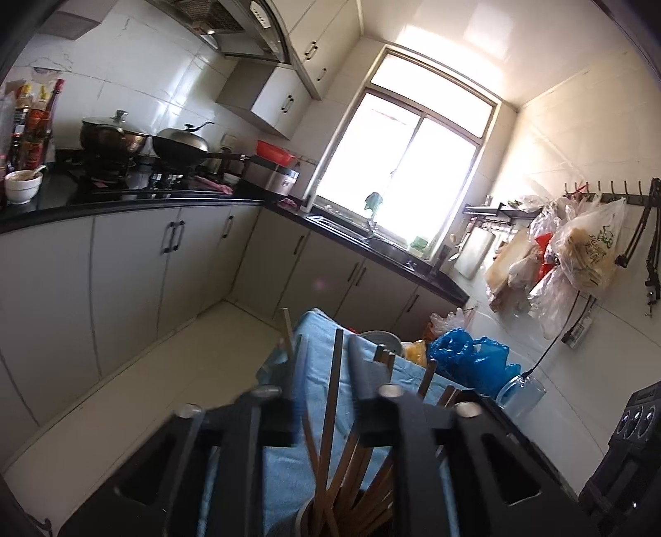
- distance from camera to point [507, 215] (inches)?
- 47.2 inches
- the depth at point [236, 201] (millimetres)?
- 1178 millimetres
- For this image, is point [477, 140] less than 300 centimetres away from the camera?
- Yep
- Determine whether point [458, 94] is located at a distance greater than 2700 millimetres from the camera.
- Nope
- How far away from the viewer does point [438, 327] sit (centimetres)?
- 126.7 centimetres
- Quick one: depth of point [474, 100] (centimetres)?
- 162.0 centimetres
